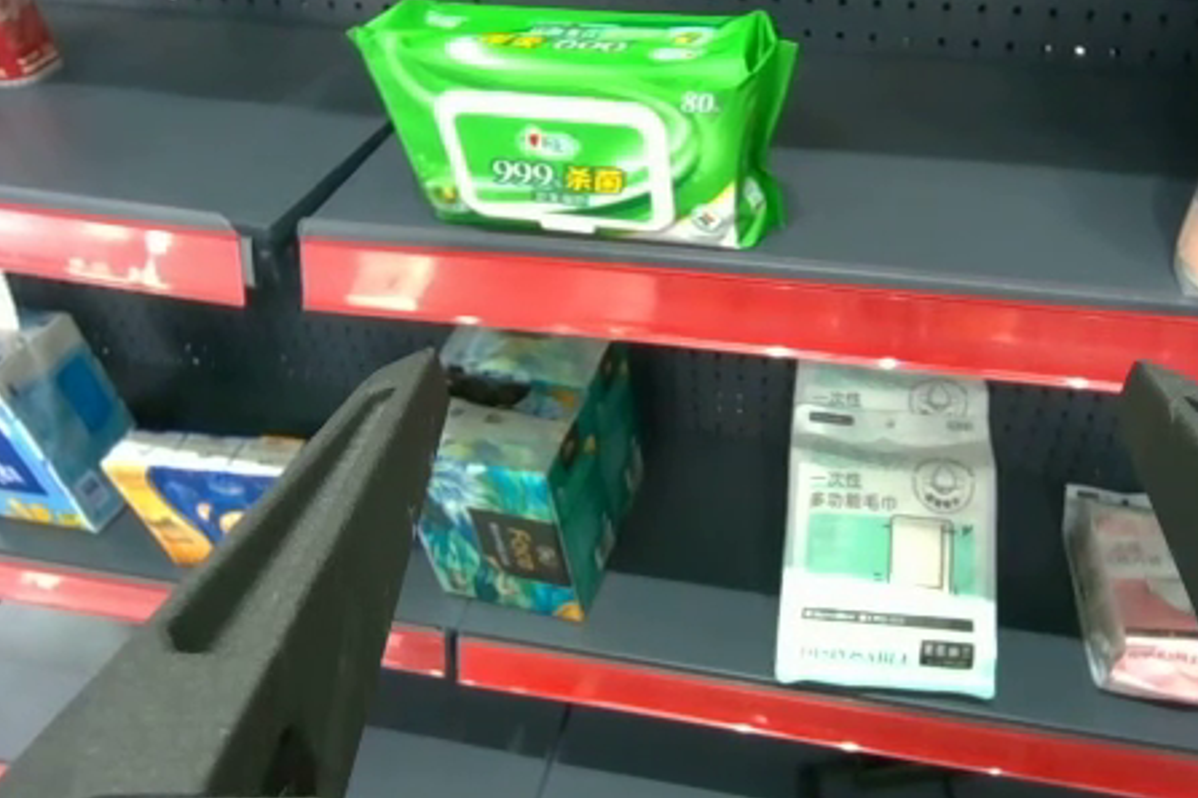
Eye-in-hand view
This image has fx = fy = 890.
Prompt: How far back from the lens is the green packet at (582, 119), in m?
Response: 0.392

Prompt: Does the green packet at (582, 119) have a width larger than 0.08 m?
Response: Yes.

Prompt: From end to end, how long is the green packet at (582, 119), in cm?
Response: 17.9

